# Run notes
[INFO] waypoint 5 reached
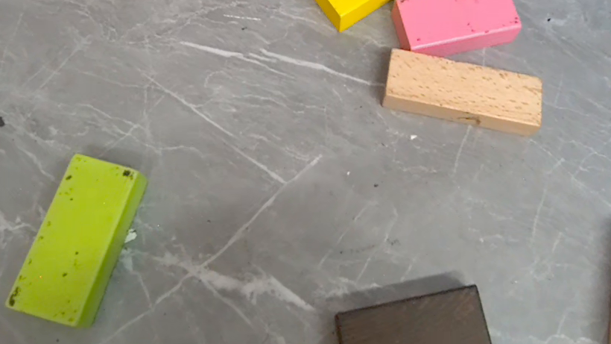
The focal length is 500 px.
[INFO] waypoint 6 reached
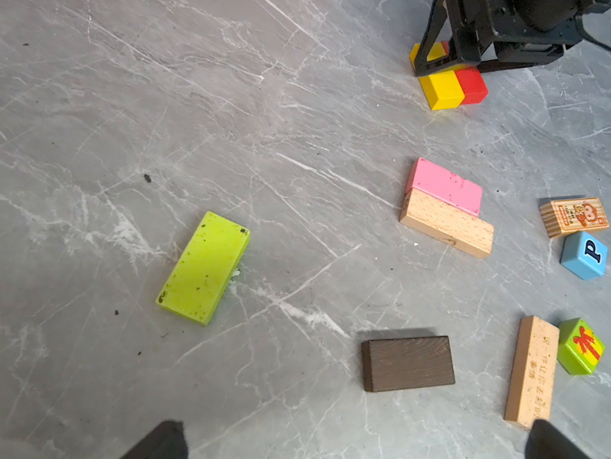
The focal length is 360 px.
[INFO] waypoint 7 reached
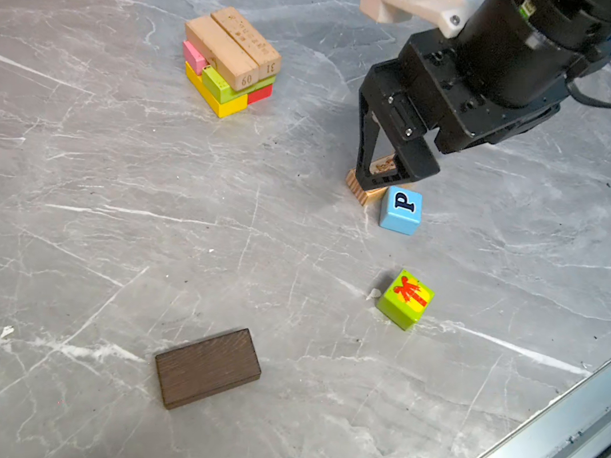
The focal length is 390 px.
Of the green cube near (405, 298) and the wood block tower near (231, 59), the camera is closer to the green cube.
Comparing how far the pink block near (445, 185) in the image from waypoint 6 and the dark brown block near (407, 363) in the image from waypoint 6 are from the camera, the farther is the pink block.
